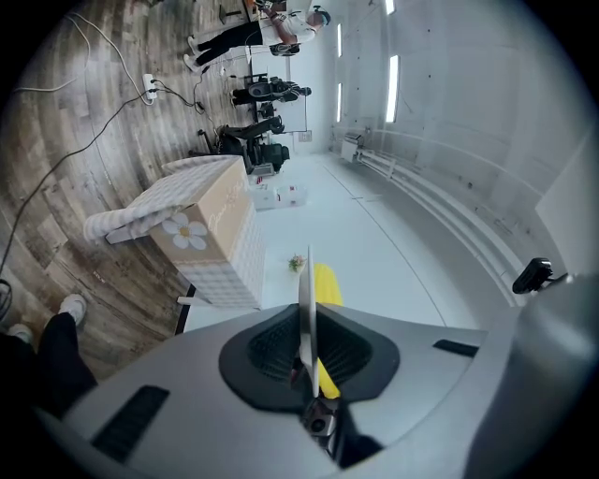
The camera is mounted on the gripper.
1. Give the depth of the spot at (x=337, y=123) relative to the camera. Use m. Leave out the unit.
2.63
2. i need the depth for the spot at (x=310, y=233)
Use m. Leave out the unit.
1.35
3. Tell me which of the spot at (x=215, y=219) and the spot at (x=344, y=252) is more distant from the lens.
spot at (x=344, y=252)
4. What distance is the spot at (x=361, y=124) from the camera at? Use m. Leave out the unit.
2.16
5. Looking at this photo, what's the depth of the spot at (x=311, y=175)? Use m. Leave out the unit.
2.31
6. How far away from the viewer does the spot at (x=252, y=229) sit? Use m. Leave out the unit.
0.86
